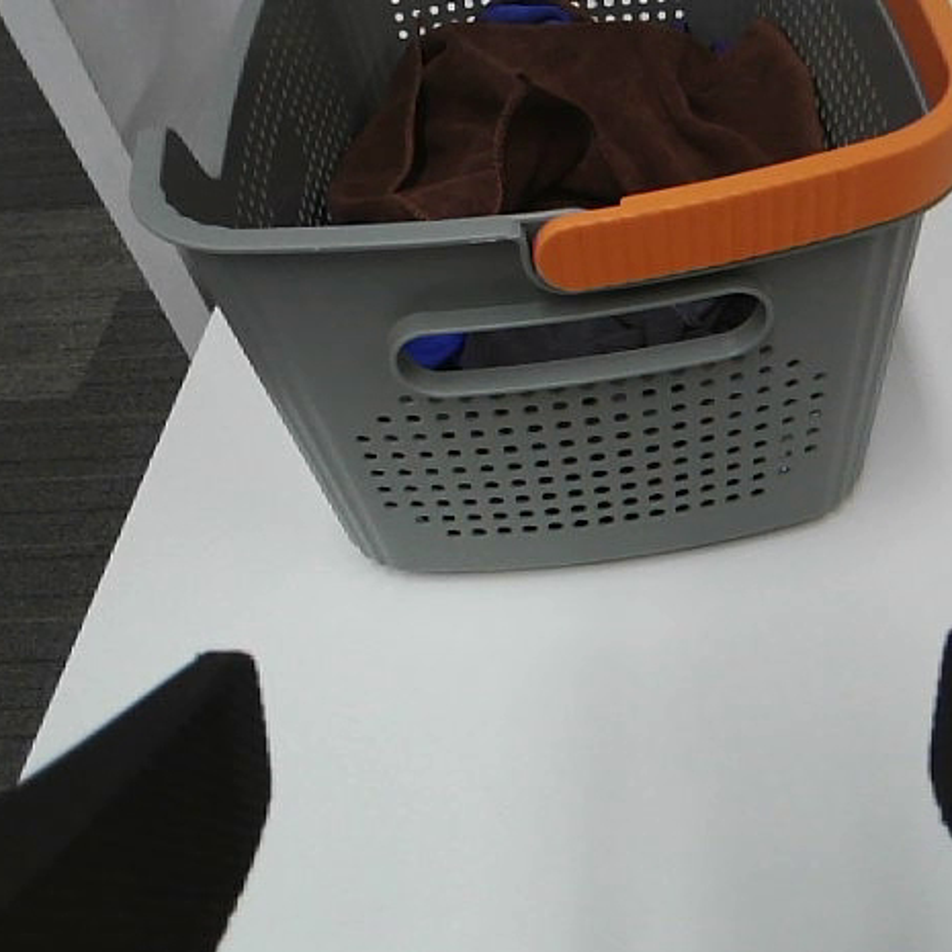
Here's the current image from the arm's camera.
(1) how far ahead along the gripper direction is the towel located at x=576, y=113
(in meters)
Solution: 0.387 m
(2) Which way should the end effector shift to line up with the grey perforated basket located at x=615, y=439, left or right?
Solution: right
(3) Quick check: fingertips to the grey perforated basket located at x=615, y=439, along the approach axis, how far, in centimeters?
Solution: 23.8 cm
